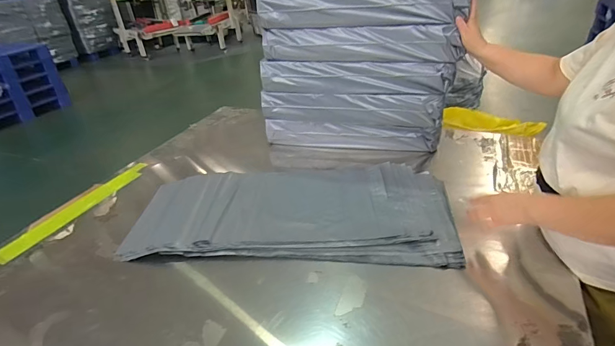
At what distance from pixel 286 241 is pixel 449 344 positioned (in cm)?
42.3

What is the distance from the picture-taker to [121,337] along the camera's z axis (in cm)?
70.1

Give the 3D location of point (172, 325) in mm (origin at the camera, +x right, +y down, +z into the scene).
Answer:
(-277, 312, 711)

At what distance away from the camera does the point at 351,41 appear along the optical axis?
3.580 feet

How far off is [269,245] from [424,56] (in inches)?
28.11

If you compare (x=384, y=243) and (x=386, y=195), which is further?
(x=386, y=195)

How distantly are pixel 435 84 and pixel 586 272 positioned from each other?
623 mm

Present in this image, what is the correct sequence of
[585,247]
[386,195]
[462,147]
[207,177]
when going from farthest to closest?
[462,147]
[207,177]
[386,195]
[585,247]

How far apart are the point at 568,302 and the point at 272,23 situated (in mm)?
1096

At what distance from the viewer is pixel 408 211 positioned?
3.046 ft

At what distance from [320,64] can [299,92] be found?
0.129m

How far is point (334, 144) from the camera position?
1312 mm

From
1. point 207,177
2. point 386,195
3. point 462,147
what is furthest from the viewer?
point 462,147

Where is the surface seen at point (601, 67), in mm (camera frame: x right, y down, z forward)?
(599, -214, 707)

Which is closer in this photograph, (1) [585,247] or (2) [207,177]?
(1) [585,247]

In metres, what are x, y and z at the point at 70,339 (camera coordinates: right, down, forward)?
(-0.486, 0.342, 0.712)

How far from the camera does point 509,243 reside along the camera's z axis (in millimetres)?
944

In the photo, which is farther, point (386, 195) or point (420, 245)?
point (386, 195)

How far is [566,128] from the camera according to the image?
2.233 feet

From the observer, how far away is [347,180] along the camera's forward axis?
3.579ft

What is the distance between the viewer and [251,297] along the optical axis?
754mm

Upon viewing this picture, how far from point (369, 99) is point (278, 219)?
522 mm

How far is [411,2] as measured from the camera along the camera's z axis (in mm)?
974
